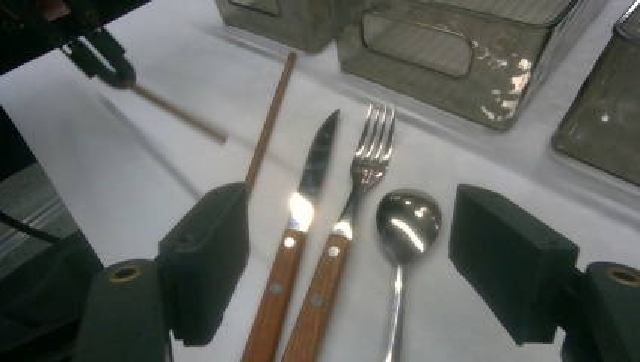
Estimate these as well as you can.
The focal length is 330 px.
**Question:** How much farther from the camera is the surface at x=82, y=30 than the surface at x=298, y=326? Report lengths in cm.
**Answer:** about 6.2 cm

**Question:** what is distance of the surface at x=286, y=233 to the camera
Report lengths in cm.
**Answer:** about 19.9 cm

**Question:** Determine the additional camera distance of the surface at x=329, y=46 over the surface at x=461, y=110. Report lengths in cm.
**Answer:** about 8.8 cm

